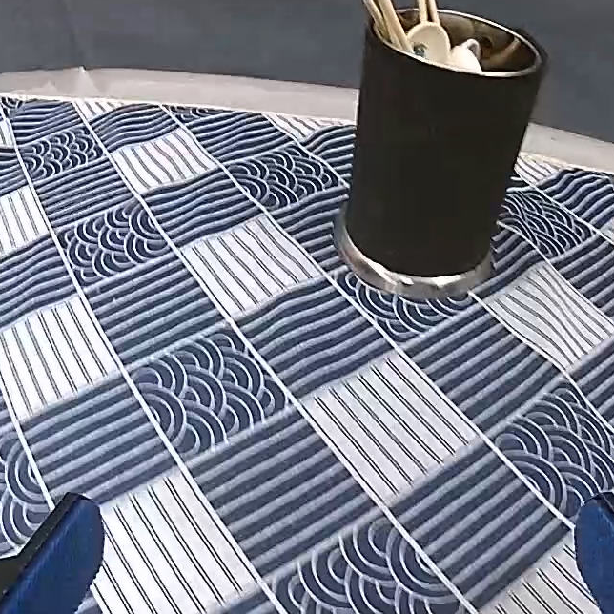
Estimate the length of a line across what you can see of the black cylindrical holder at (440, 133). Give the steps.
Physical size ≈ 9.6 cm
Edge pixels: (355, 135), (511, 174)
Size in the image = sqrt((511 - 355)^2 + (174 - 135)^2) = 161 px
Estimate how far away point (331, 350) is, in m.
0.354
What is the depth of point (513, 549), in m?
0.280
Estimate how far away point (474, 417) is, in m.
0.331
